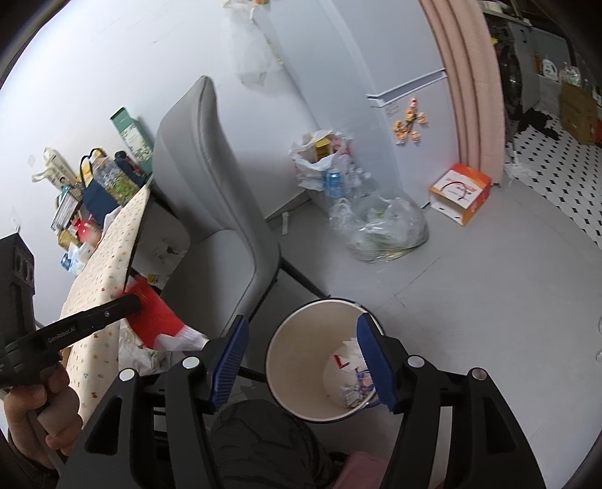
dist pixel (404,285) to pixel (442,264), in centimetres? Roughly is fine. Number only. Answer: 18
If I'm looking through this camera, how far away is pixel (289,127), in centimetres? Roughly is fine. Number only. Answer: 105
Of pixel (456,190) and pixel (426,129), which lies nearer to the camera? Answer: pixel (426,129)
How much distance separates the camera from pixel (225,70), in centimetres? Roughly is fine. Number only. Answer: 75
